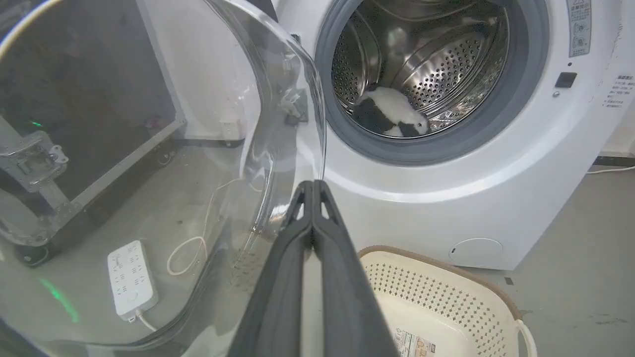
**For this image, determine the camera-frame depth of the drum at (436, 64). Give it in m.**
Approximately 0.651 m.

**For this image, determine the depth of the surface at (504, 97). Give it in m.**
Approximately 0.379 m.

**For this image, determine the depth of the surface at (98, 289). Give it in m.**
Approximately 0.649 m.

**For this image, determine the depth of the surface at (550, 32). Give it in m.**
Approximately 0.310 m.

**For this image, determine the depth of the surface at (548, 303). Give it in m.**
Approximately 0.538 m.

